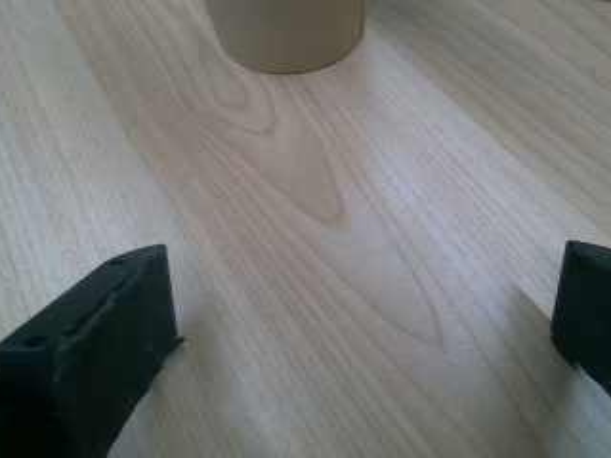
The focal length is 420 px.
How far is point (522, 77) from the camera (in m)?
0.14
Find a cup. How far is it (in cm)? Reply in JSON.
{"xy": [281, 35], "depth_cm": 12.3}
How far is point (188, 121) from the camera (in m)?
0.13
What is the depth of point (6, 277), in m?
0.10
